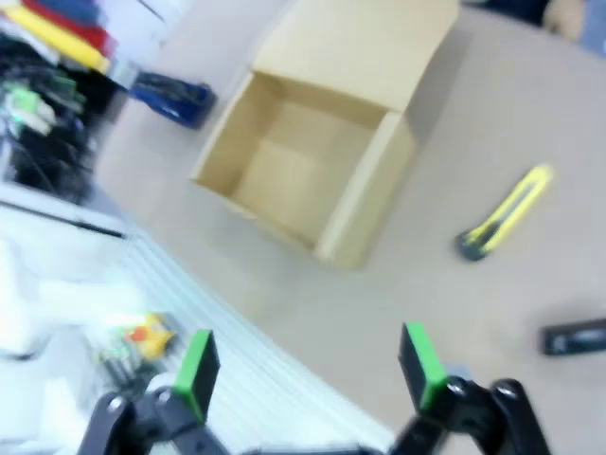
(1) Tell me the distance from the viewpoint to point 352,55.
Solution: about 38.7 centimeters
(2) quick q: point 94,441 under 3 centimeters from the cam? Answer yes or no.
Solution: no
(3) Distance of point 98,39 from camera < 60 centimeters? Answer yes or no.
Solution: no
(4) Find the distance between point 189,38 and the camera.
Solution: about 68.5 centimeters
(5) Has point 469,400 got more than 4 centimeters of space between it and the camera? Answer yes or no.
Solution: yes
